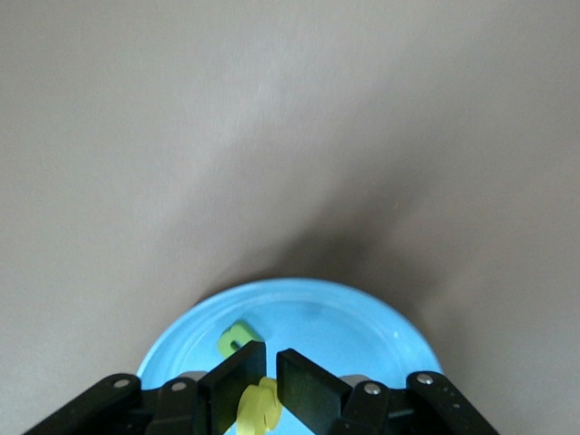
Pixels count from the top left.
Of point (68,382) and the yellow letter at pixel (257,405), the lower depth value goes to the yellow letter at pixel (257,405).
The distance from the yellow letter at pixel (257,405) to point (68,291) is 159 mm.
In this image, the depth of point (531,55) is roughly 205 mm.
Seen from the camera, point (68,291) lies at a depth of 223 mm.
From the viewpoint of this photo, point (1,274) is 220 mm away.
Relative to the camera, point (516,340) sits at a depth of 235 mm.
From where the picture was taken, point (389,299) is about 228 mm away.
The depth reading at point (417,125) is 210 mm.
